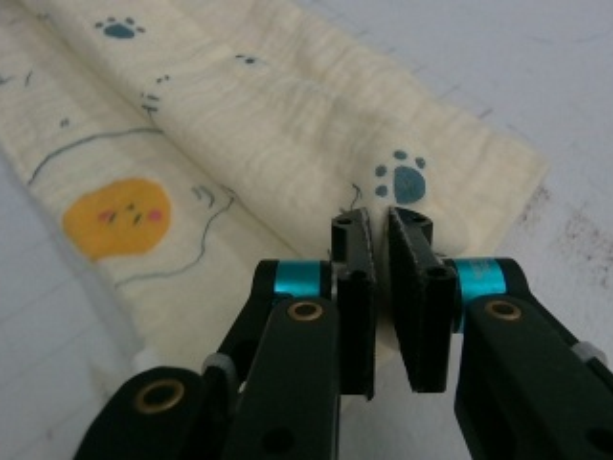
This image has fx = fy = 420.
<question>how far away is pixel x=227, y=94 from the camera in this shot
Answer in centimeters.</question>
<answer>14.8 cm</answer>
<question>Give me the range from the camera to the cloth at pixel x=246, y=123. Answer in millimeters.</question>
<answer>135 mm</answer>
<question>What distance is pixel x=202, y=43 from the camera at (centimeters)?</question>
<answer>17.4 cm</answer>
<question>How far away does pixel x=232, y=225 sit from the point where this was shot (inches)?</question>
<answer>5.7 in</answer>
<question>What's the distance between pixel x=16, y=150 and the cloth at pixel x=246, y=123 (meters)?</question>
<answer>0.101 m</answer>
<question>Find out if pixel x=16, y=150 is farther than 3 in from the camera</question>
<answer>Yes</answer>
